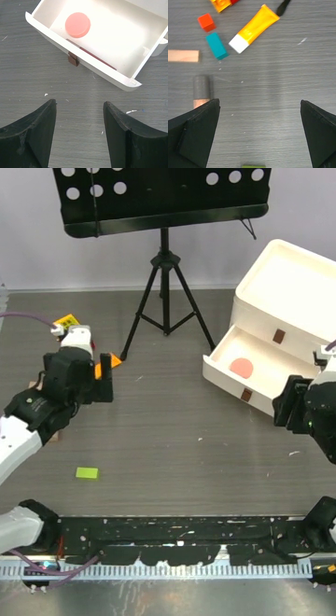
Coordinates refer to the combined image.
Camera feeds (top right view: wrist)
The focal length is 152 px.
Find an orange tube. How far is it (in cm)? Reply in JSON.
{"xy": [255, 30], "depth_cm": 31.6}
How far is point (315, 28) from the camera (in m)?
0.334
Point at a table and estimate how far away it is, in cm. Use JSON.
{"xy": [330, 70], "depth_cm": 32.8}
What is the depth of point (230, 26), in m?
0.334
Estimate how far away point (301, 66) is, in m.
0.329
